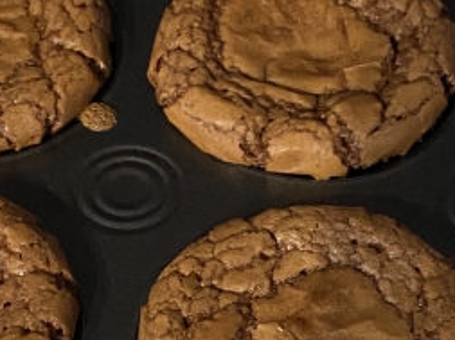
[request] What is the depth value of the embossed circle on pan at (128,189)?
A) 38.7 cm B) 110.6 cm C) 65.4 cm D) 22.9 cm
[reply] A) 38.7 cm
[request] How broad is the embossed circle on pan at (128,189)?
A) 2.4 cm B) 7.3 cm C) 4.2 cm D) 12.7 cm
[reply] A) 2.4 cm
